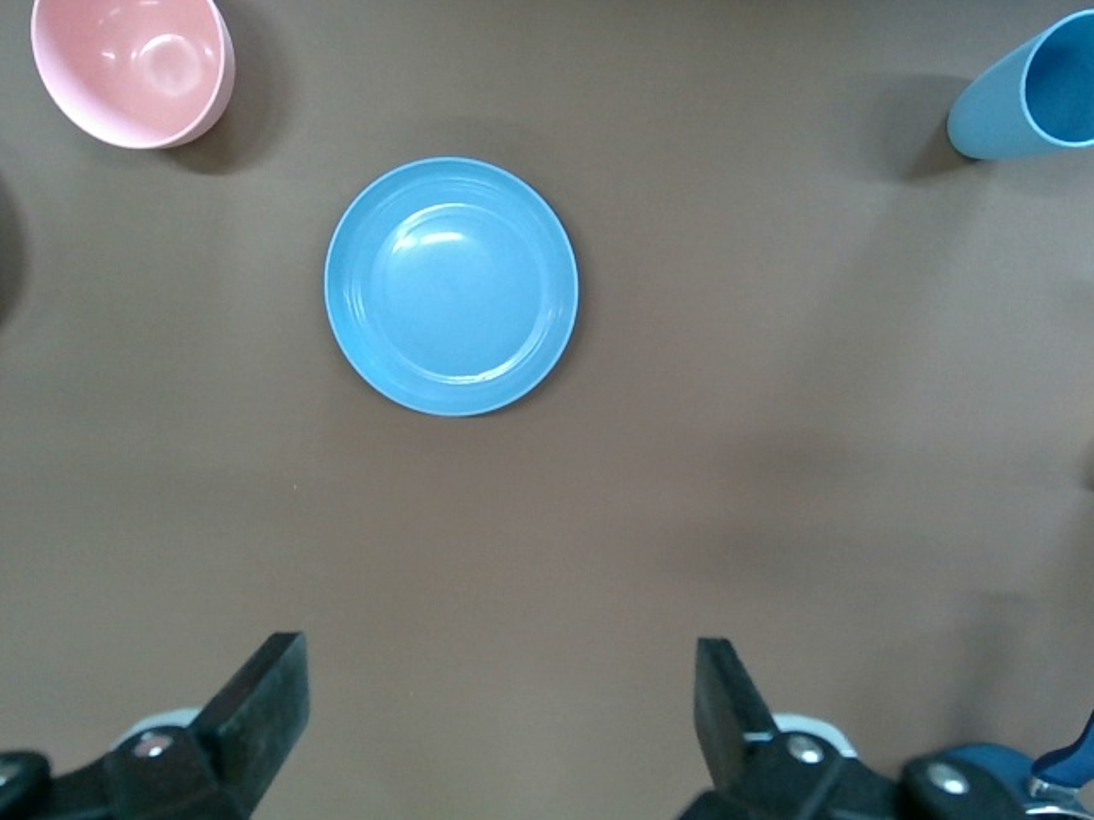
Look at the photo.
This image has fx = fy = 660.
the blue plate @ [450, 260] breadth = 19.8 cm
